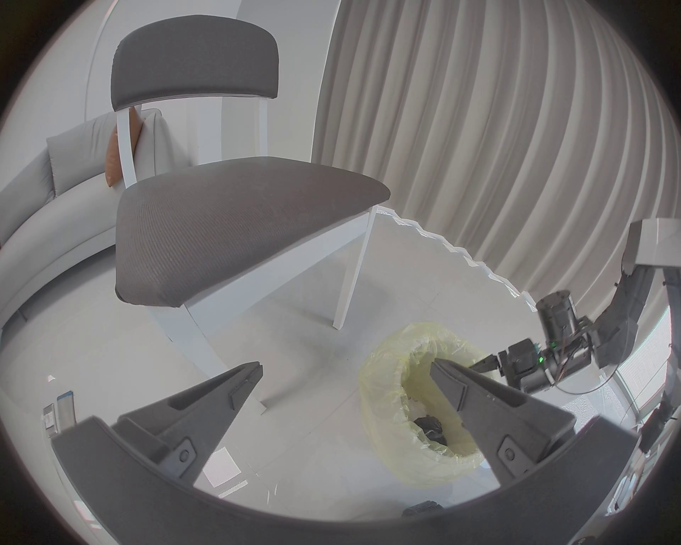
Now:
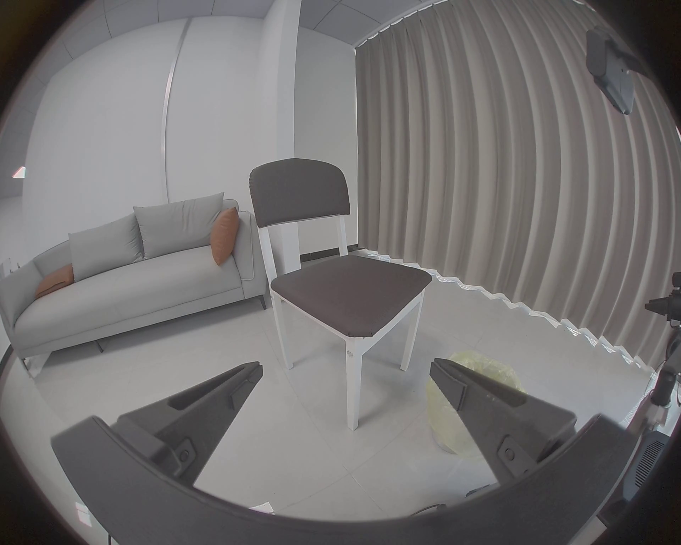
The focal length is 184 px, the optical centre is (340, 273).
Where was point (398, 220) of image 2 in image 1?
[359, 145]
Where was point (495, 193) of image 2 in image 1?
[481, 136]
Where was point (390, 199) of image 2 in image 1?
[354, 121]
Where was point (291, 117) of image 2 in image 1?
out of view
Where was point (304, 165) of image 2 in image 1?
[210, 22]
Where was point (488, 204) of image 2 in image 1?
[470, 146]
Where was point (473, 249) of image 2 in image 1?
[441, 192]
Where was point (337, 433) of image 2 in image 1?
[239, 416]
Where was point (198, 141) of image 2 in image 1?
out of view
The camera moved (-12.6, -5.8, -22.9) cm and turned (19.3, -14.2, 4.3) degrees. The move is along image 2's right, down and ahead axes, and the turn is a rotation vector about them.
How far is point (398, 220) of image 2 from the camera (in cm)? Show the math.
Same point in image 1: (359, 145)
Lens distortion: too large to triangulate
Depth ≈ 182.9 cm
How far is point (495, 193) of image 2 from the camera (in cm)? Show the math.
Same point in image 1: (481, 136)
Lens distortion: too large to triangulate
Depth ≈ 106.9 cm
